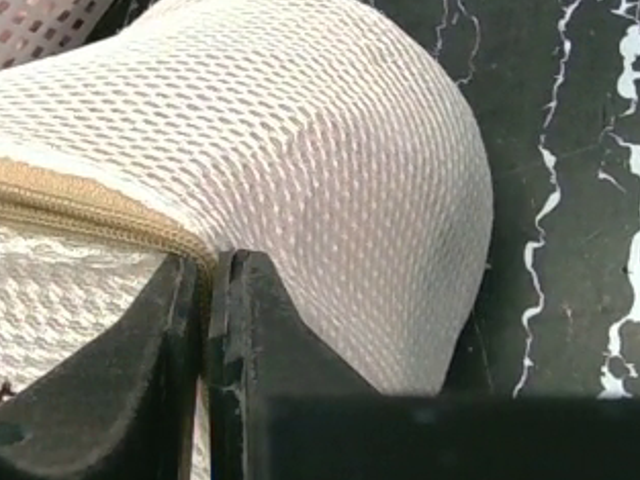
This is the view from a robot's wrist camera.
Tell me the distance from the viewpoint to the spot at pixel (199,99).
Roughly 0.19 metres.
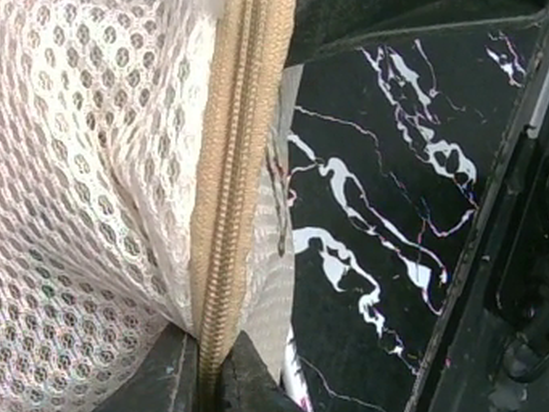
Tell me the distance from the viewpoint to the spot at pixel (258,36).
Roughly 0.12 metres.
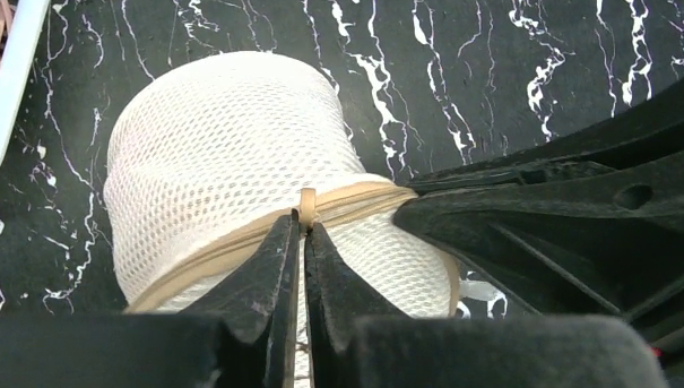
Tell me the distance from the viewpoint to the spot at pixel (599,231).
Roughly 0.16 metres.
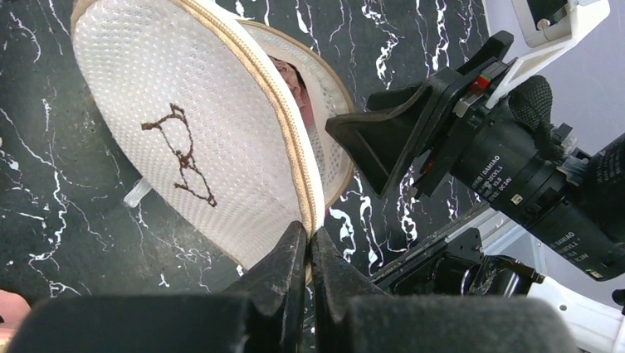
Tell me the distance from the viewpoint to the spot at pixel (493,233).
Roughly 0.63 metres.
